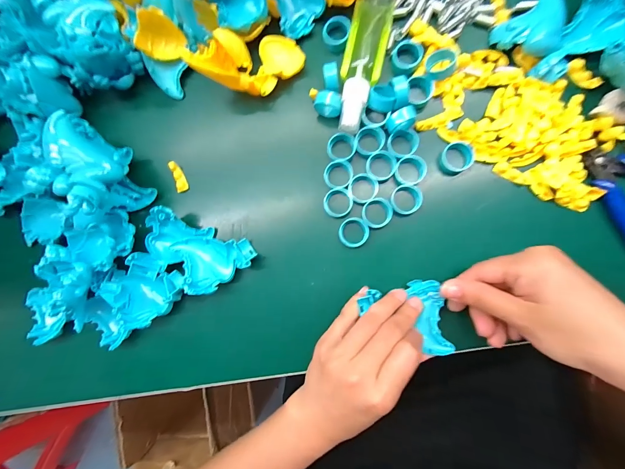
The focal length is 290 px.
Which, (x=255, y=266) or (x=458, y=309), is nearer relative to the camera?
(x=458, y=309)

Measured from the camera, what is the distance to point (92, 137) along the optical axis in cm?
27.4

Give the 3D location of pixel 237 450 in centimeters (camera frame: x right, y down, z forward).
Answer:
(-7.3, 21.0, 27.9)

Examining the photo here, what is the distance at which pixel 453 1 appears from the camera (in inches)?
10.10

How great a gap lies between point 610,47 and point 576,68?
2.4 cm

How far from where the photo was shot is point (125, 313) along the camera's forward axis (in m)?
0.269

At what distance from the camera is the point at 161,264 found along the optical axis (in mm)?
278

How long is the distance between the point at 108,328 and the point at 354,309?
25.0cm

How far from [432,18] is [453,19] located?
0.018 m

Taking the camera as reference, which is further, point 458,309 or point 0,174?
point 0,174

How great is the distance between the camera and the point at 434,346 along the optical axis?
23.0 centimetres

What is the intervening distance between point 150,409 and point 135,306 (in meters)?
0.655

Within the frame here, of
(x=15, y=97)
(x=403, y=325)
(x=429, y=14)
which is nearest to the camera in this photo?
(x=403, y=325)

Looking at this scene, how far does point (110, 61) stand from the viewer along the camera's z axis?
26.8cm

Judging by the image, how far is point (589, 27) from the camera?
9.51 inches

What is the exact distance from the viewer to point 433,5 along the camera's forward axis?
259mm

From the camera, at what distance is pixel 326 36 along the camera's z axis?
0.887 feet

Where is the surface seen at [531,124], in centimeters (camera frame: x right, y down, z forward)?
(18.3, -9.2, 23.9)

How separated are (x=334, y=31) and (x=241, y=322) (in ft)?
0.991

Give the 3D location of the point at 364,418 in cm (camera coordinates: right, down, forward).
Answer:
(3.7, 13.2, 20.6)

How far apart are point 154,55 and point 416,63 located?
25.3 cm

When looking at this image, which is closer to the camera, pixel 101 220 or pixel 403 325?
pixel 403 325

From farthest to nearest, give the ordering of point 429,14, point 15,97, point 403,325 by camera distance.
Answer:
point 15,97 → point 429,14 → point 403,325
